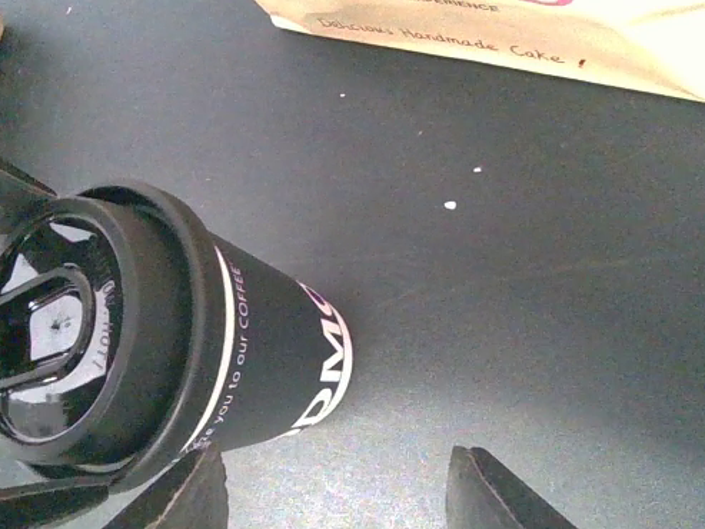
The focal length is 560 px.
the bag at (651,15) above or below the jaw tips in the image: Above
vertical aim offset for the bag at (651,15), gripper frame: Up 7 cm
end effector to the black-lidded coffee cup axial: 4 cm
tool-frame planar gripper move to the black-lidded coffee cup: Left 5 cm and up 0 cm
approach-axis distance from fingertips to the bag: 10 cm
